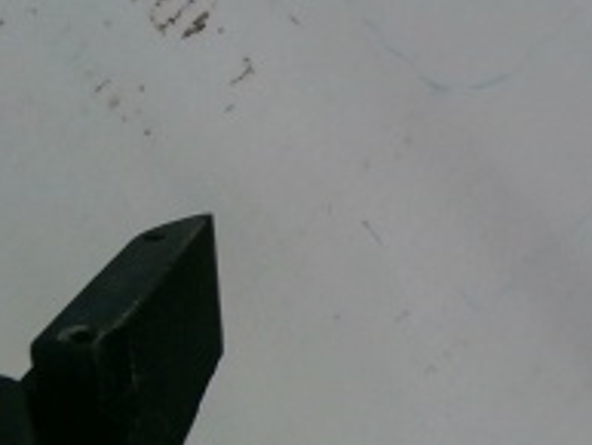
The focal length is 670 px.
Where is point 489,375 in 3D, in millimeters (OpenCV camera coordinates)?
(87, 69, 291)

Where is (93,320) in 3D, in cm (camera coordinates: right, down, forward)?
(-2.2, 1.1, 7.6)

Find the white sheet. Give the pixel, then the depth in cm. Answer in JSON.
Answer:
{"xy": [464, 161], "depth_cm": 29.8}

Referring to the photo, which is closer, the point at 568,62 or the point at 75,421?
the point at 75,421

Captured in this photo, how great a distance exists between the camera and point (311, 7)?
0.316 meters

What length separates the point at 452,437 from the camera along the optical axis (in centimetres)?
29.2

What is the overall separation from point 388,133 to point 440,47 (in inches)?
1.84

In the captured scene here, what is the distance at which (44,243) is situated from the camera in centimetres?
33.5

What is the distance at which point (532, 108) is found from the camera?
293mm

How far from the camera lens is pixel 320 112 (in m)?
0.312

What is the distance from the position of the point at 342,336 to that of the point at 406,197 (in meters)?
0.070

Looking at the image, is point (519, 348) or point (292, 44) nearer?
point (519, 348)

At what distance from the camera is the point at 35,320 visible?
333 mm

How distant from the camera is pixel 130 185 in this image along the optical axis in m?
0.328

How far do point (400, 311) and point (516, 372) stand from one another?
2.31 inches

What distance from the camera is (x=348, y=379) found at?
303 mm

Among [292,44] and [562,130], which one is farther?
[292,44]

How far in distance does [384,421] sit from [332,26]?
0.185 m
